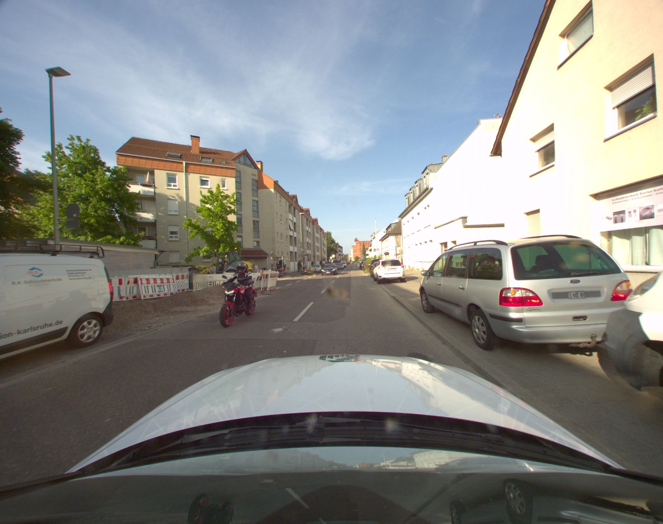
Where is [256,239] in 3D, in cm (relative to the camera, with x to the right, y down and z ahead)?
(-1095, -286, 3398)

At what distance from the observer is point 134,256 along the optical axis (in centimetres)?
1295

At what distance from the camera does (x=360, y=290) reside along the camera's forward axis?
1314 cm

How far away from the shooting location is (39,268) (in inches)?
164

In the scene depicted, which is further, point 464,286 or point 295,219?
point 295,219

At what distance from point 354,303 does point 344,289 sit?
16.2 feet

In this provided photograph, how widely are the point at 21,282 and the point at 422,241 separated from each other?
25.5 metres

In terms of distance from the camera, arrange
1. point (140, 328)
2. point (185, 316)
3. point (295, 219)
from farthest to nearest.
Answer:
point (295, 219) → point (185, 316) → point (140, 328)

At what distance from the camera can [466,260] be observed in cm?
429

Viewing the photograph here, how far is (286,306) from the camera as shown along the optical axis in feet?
28.2

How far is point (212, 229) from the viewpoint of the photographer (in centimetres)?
2344

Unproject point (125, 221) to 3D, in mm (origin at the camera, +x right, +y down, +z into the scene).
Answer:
(-19659, -3565, 23176)

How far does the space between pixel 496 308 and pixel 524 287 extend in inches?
17.6

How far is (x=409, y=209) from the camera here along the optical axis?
100ft

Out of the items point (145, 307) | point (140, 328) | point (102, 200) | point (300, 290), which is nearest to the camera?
point (140, 328)

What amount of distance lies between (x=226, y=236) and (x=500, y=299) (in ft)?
87.2

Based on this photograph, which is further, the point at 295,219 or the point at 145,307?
the point at 295,219

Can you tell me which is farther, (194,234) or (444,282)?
(194,234)

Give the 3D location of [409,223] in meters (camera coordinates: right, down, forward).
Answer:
(9.26, -4.63, 31.40)

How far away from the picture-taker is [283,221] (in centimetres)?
3844

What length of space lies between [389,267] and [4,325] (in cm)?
1510

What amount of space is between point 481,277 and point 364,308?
456 centimetres

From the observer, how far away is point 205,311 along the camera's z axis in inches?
320
